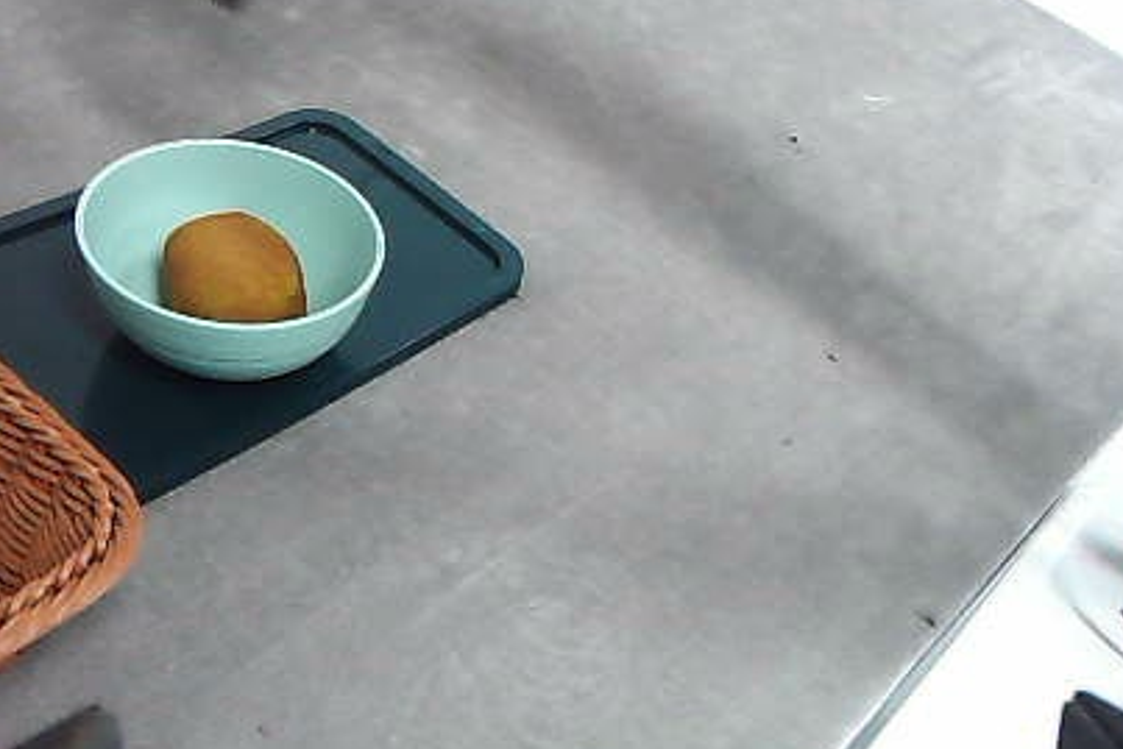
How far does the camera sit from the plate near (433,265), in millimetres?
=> Looks like 621 millimetres.
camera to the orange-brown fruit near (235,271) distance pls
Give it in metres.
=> Close to 0.516 metres.
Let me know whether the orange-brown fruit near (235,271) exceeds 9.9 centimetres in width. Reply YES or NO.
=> NO.
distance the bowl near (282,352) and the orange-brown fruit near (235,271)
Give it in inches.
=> Looks like 1.7 inches.
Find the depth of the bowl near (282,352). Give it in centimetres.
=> About 50.4 centimetres from the camera.
